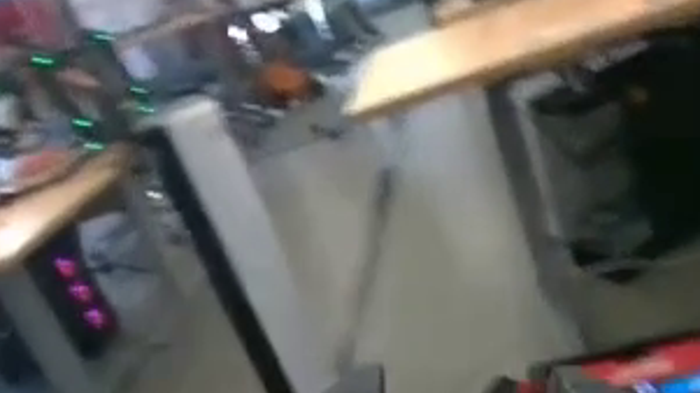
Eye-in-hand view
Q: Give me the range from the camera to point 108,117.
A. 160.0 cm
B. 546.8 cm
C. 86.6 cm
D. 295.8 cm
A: D
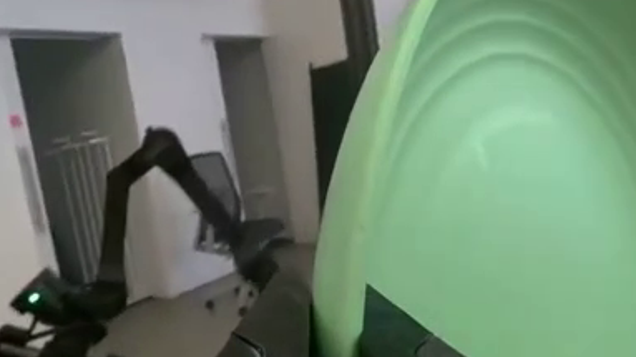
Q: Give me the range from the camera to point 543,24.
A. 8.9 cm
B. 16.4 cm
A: B
